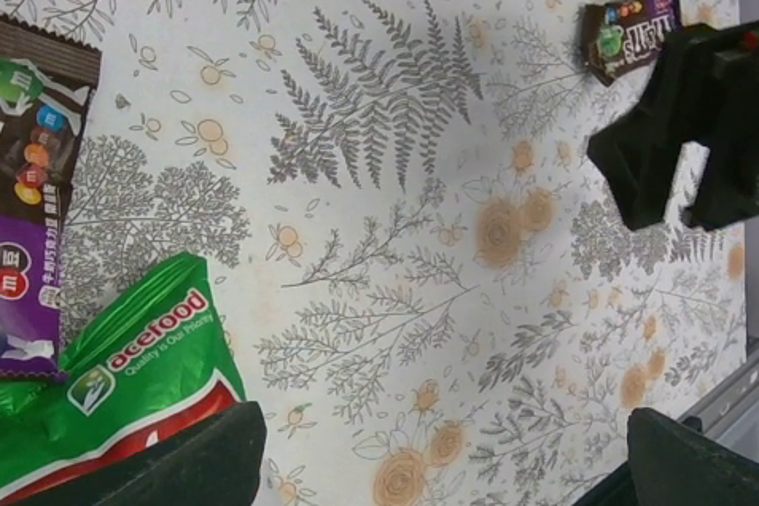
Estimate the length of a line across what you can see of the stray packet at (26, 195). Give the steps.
True size ≈ 12.9 cm
Opposite edges: (26, 26), (26, 377)
Size in the image = 377 - 26 = 351 px
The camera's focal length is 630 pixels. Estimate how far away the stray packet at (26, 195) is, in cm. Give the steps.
Depth = focal length * true size / size in the image = 630 * 12.9 / 351 = 23.2 cm
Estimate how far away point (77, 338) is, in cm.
23.7
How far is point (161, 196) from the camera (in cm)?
27.1
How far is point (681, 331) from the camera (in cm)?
60.0
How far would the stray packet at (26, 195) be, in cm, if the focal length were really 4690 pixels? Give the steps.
Depth = focal length * true size / size in the image = 4690 * 12.9 / 351 = 172.4 cm
